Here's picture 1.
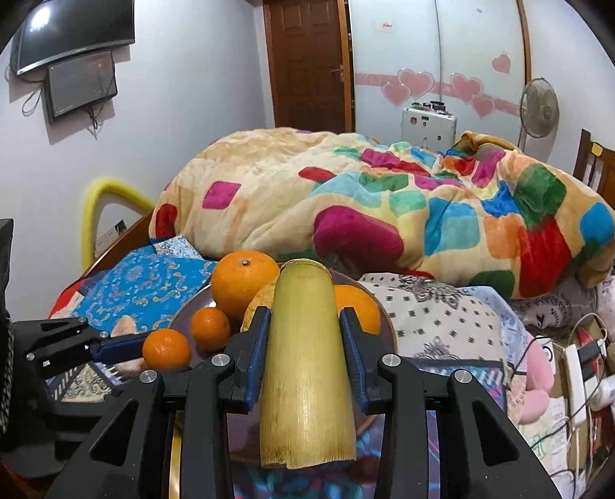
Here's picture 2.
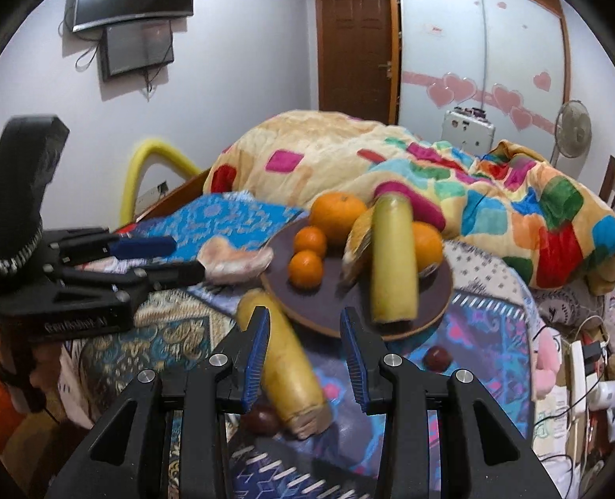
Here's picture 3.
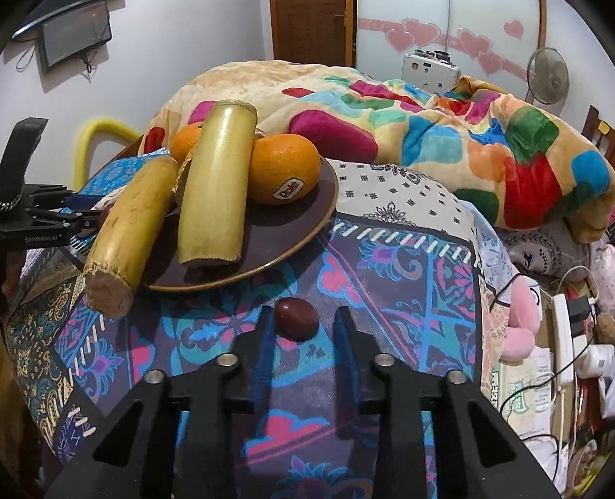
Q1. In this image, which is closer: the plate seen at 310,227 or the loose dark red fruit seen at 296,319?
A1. loose dark red fruit

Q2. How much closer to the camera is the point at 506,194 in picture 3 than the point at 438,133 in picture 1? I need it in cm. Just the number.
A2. 93

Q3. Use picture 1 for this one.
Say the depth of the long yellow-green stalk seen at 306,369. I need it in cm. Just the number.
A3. 8

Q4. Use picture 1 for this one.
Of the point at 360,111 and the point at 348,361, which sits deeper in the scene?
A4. point at 360,111

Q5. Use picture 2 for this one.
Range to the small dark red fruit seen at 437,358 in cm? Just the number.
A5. 16

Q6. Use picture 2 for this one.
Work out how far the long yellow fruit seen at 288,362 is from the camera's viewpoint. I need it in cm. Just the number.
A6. 14

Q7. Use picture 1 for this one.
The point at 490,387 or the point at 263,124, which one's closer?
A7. point at 490,387

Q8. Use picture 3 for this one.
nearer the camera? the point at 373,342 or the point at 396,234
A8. point at 373,342

